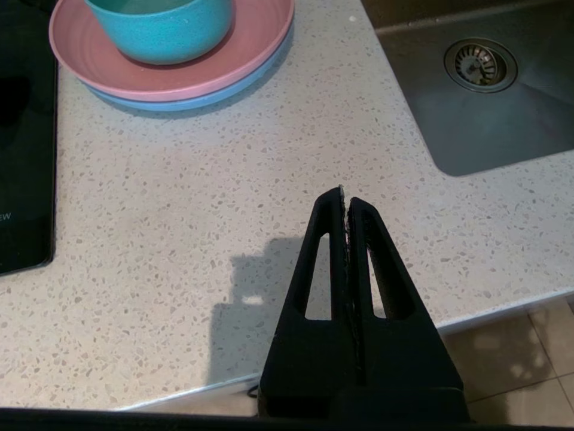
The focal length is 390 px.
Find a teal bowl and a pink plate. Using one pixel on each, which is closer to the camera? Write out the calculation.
Teal bowl: pixel (164, 32), depth ≈ 28.2 cm
Pink plate: pixel (132, 79), depth ≈ 31.4 cm
Compare the depths: 28.2 < 31.4
Closer to the camera: teal bowl
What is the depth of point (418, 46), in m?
0.66
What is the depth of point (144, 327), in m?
0.25
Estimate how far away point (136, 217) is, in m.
0.28
